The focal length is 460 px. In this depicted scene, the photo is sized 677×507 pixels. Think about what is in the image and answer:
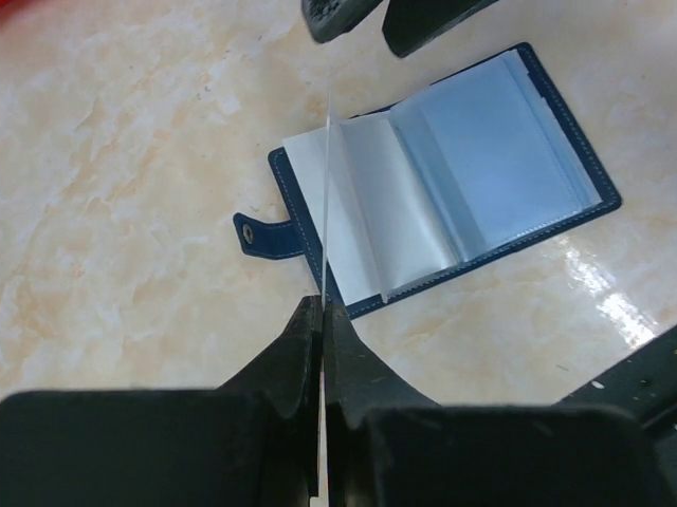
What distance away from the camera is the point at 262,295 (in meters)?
0.262

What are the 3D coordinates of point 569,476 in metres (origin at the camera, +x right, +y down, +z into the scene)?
(0.015, 0.015, 0.030)

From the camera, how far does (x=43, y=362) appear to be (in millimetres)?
283

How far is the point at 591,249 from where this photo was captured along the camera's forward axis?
23.4 centimetres

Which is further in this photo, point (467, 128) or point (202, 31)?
point (202, 31)

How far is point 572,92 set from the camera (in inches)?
9.71

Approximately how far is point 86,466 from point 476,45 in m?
0.282

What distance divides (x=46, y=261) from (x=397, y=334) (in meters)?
0.233

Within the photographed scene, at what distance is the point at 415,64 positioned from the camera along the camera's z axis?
265mm

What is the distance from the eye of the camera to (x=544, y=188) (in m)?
0.233

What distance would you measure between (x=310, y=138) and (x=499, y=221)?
10.7 centimetres

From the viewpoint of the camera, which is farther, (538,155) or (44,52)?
(44,52)

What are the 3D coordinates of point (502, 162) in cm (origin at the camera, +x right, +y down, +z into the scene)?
(8.4, -4.7, 23.8)

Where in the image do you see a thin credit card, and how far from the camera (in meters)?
[326, 190], 0.237 meters

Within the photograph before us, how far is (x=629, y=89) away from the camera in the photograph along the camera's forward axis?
241 mm

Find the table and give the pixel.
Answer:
[78, 212]

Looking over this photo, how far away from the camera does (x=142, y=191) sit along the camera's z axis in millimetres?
287

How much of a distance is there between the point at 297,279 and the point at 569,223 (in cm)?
14.5

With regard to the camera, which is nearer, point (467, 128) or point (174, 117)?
point (467, 128)

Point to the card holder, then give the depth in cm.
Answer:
[500, 158], 23.8 cm
